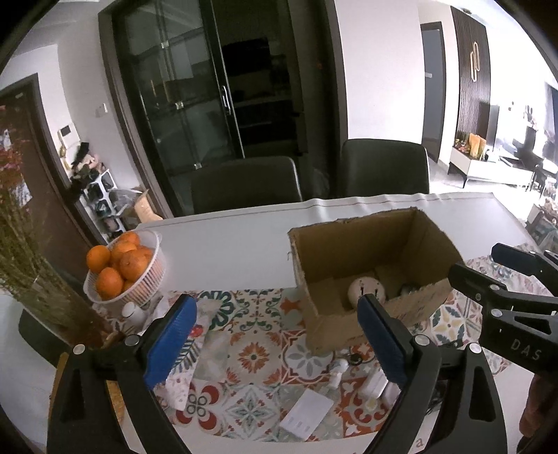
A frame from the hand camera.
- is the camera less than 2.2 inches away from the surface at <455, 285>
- No.
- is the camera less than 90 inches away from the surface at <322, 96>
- Yes.
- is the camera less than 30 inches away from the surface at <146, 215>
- No.
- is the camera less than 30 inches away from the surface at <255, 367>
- Yes.
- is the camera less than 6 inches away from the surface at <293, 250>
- No.
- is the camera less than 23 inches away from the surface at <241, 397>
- Yes.
